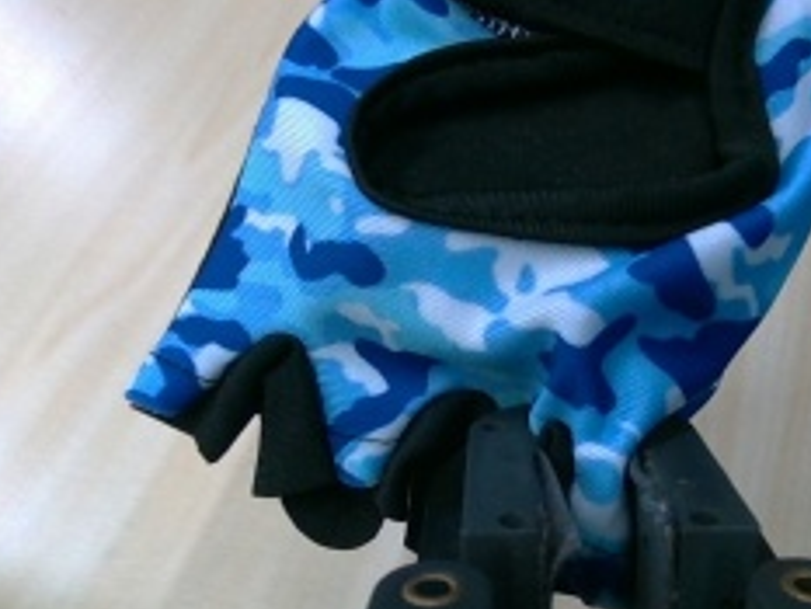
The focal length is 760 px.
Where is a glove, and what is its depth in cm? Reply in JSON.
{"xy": [544, 161], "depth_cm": 9.2}
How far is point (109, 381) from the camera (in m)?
0.227
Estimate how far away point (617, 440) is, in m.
0.088
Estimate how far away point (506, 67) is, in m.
0.094
